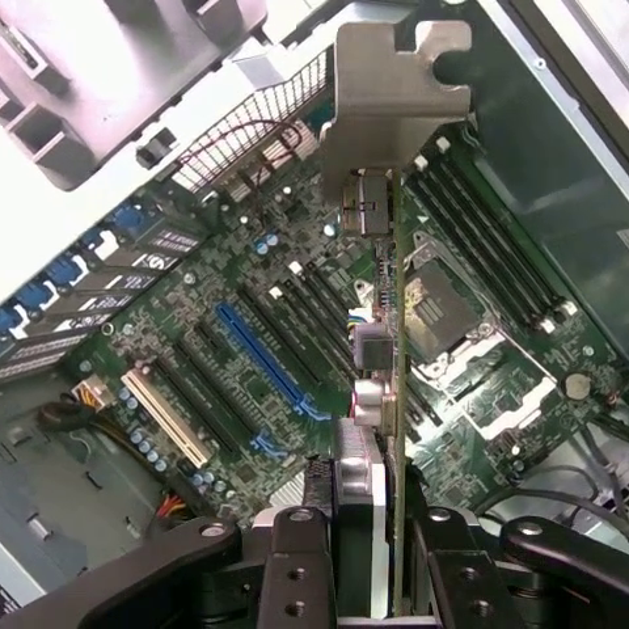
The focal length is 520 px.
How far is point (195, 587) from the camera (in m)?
0.093
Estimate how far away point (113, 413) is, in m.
0.379
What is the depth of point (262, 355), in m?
0.368
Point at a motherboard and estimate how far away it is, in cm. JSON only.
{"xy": [228, 370], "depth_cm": 37.8}
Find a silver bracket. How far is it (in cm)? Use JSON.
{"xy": [392, 104], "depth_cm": 10.1}
